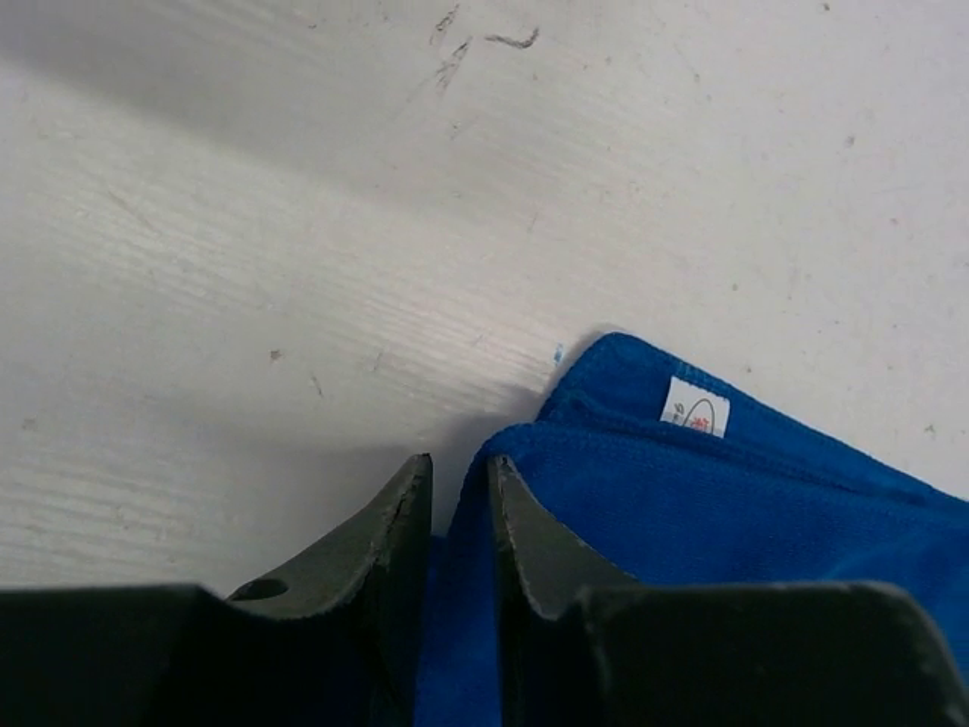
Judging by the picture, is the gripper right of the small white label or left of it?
left
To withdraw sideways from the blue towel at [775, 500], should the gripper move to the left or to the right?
left
